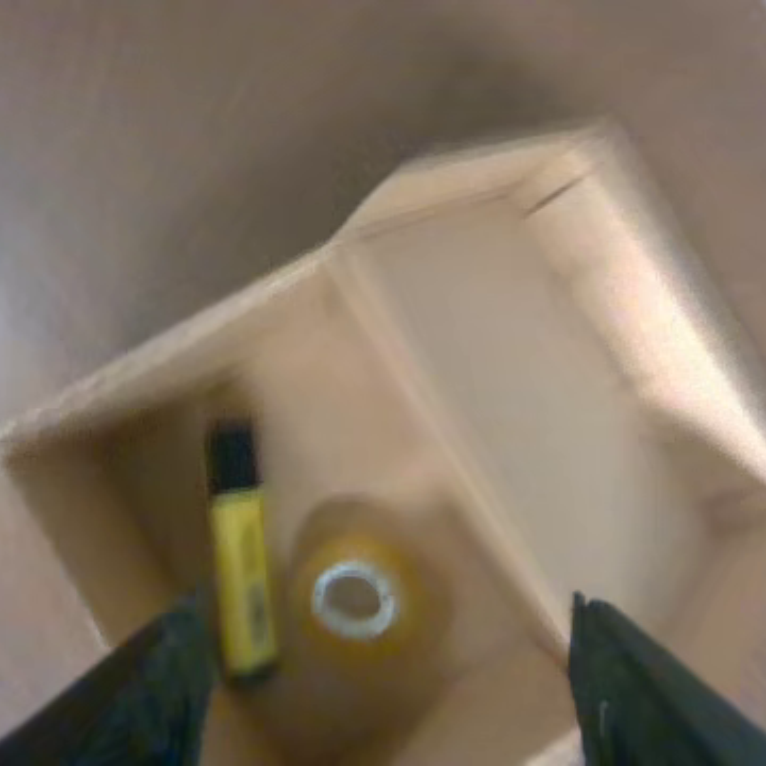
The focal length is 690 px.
the yellow highlighter located at (232, 458) left or right of hand: Left
approach-axis distance from the jaw tips to the yellow highlighter located at (232, 458): 19 centimetres
